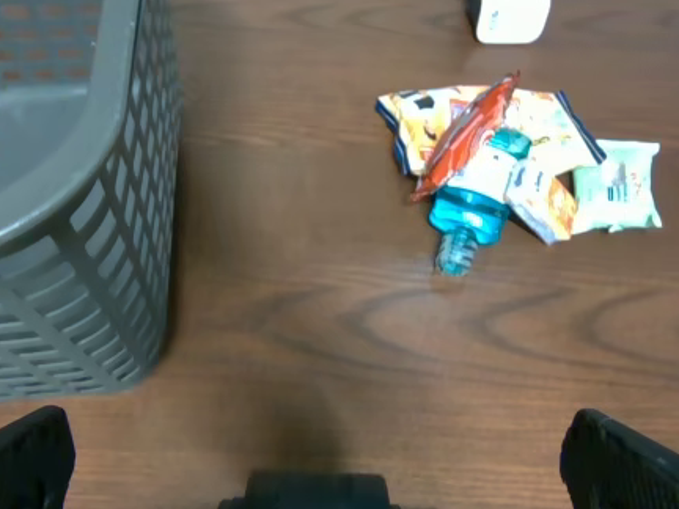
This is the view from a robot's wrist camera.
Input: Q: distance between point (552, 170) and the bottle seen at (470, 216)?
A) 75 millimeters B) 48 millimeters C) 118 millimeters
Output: C
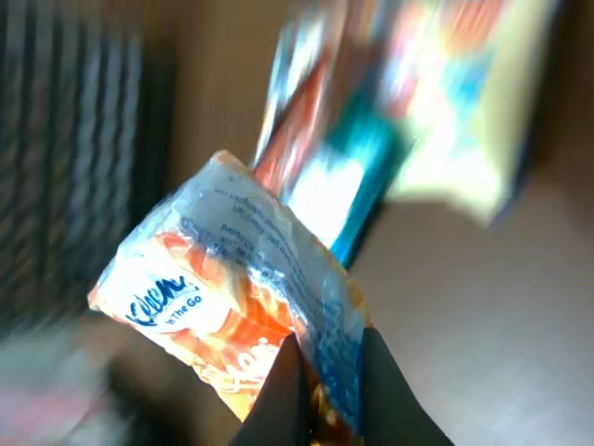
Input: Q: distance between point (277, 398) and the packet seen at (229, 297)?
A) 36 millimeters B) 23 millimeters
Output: B
